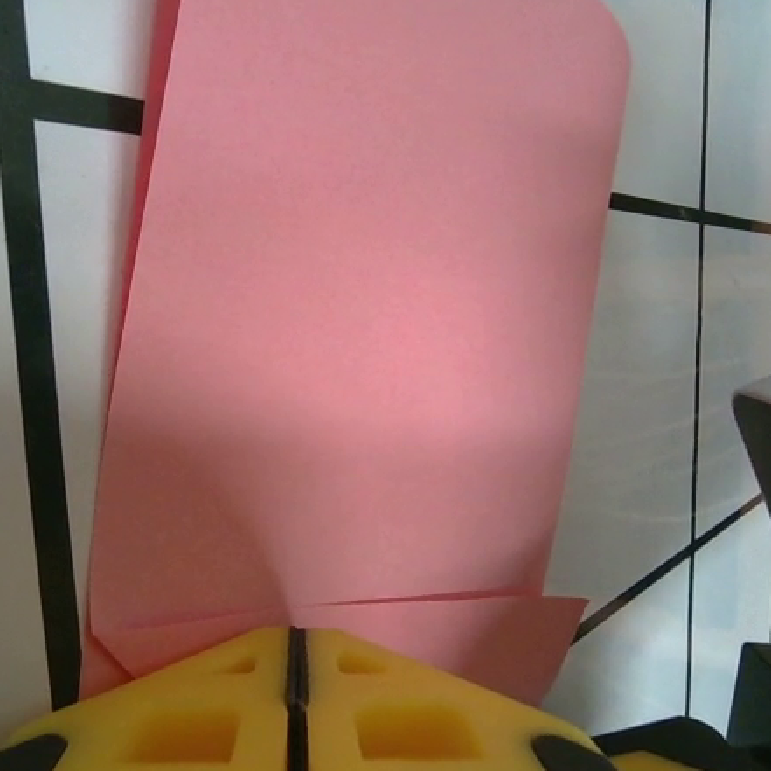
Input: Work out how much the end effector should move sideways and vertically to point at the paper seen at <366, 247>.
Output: Right by 10mm and up by 48mm
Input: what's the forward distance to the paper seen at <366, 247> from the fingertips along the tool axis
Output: 35mm
